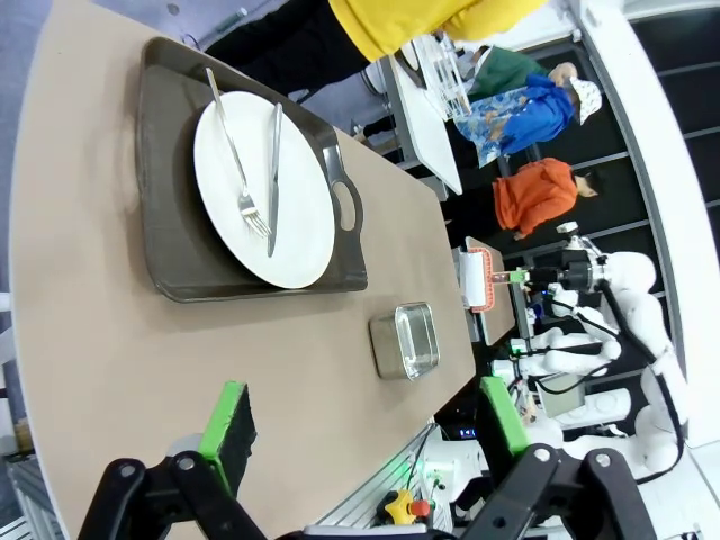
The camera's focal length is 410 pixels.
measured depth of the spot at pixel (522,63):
2145 mm.
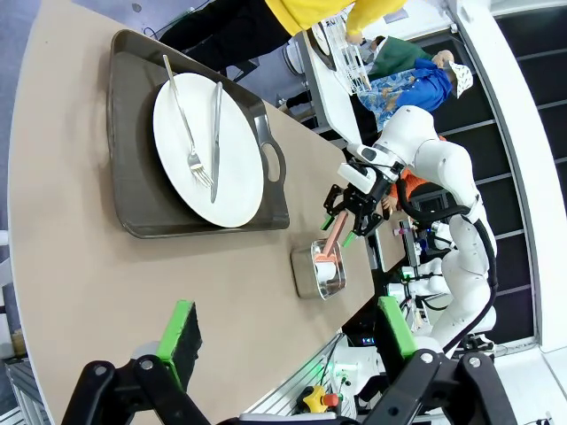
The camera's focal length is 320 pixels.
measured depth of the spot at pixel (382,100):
2020 mm.
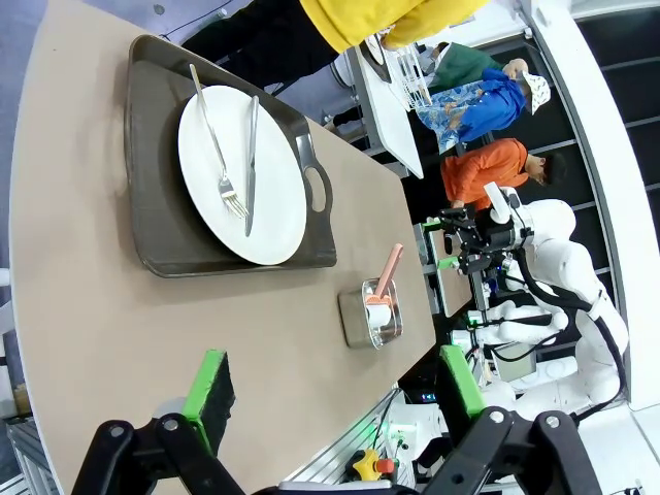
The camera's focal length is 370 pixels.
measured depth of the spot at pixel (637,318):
3116 mm.
